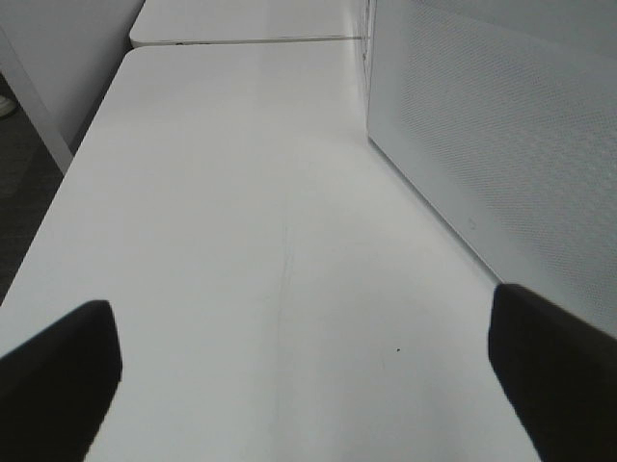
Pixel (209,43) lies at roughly 0.708 m from the camera.
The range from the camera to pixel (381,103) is 0.486 m.
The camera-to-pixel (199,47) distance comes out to 0.701 m.
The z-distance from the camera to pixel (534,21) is 0.280 m.
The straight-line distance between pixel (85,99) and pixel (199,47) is 0.177 m.
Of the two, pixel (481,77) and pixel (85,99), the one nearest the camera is pixel (481,77).
